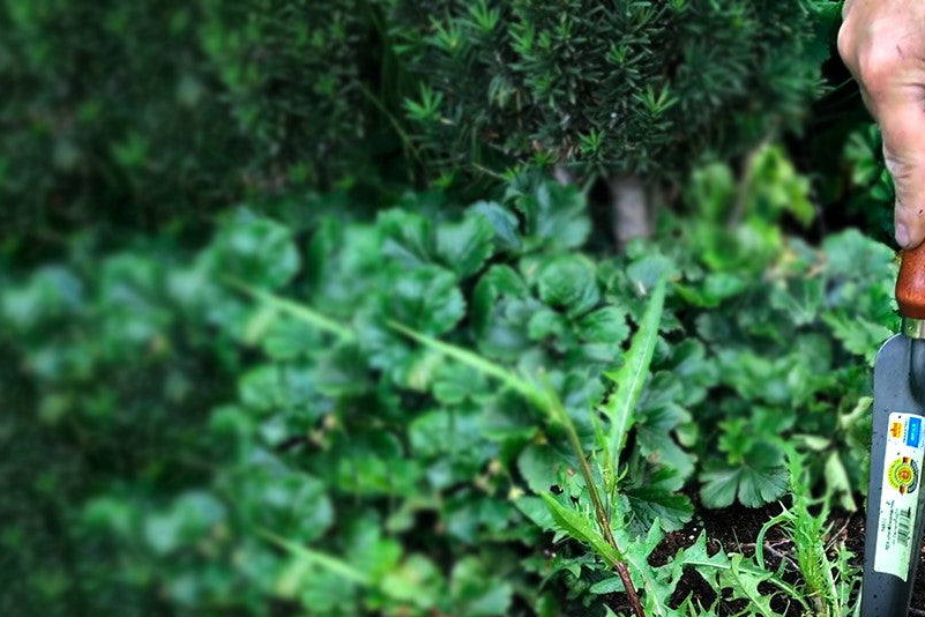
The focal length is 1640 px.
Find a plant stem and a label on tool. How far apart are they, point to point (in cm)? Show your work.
Plant stem: pixel (611, 540), depth ~ 78.3 cm
Label on tool: pixel (900, 491), depth ~ 83.9 cm
Difference in the image plane ~ 14.7 cm
Depth difference = 83.9 - 78.3 = 5.6 cm
Distance = sqrt(difference in the image plane**2 + depth difference**2) = sqrt(14.7**2 + 5.6**2) = 15.7 cm
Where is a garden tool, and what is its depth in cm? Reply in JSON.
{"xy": [911, 404], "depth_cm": 82.9}
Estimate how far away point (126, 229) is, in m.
0.621
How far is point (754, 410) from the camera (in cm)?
102.1
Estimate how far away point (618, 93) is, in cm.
90.8
